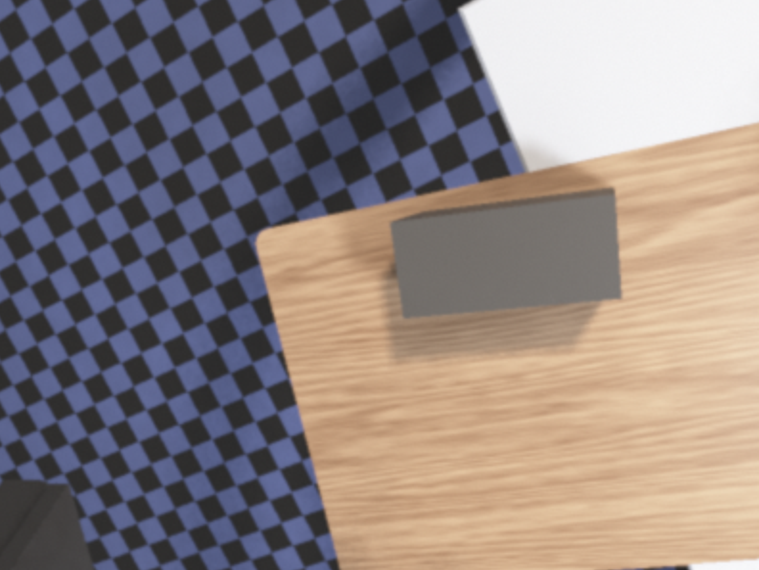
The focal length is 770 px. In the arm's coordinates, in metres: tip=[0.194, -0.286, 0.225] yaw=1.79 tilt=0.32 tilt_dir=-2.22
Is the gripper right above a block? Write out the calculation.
Block: pixel (508, 254)
Spot straight below the gripper: (558, 257)
Offset right in the image ≈ -0.019 m
Offset up in the image ≈ 0.001 m
Image right, in the arm's axes = (cos(yaw), sin(yaw)) = (cos(1.79), sin(1.79)) = (-0.217, 0.976)
Image up, in the arm's axes = (-sin(yaw), cos(yaw)) = (-0.976, -0.217)
Move = offset right × image right + offset up × image up = -0.019 × (-0.217, 0.976) + 0.001 × (-0.976, -0.217) = (0.003, -0.019) m
Goal = tip + move = (0.194, -0.286) + (0.003, -0.019) = (0.197, -0.305) m
Distance to move = √(0.003² + (-0.019)²) = 0.019 m
Lined up (within 0.02 m)? 0.019 < 0.02, so yes
